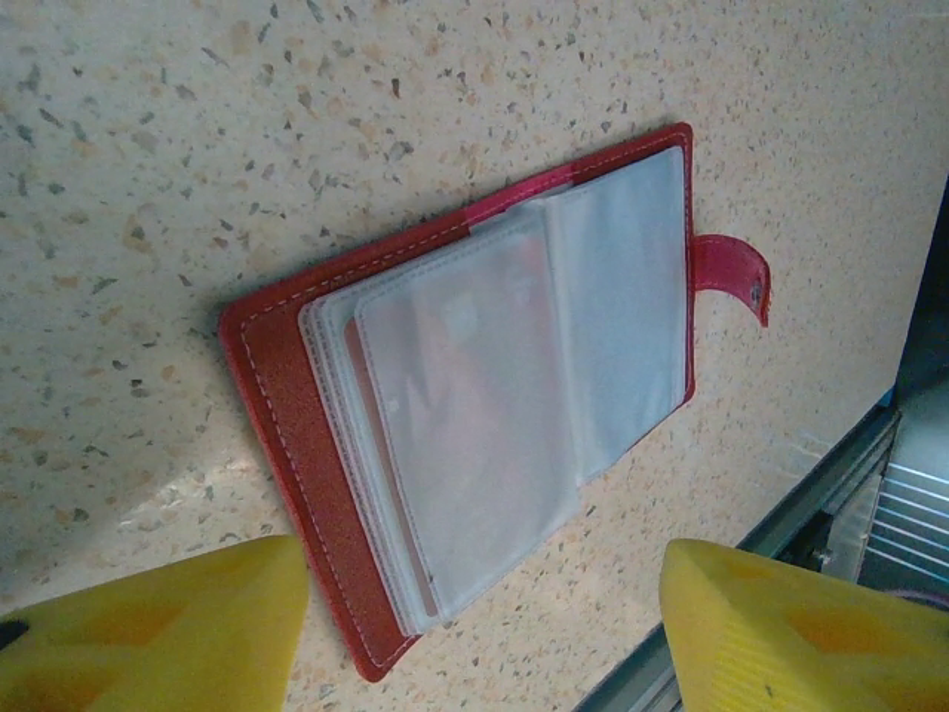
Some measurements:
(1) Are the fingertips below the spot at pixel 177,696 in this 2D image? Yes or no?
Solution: no
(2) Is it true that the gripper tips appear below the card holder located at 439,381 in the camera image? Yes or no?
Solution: yes
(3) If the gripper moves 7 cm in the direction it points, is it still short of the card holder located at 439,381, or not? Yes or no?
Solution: no
